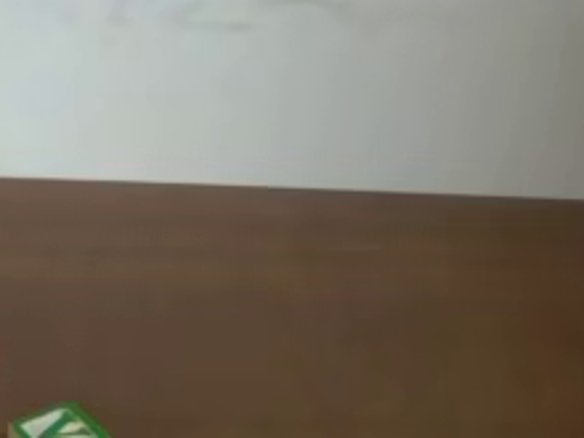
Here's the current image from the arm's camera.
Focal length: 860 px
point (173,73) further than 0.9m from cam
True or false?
False

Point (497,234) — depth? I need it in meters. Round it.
0.62

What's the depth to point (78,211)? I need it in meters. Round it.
0.57

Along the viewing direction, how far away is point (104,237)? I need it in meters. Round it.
0.54

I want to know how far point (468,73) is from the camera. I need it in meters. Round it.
0.63

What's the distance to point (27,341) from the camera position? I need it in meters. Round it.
0.43

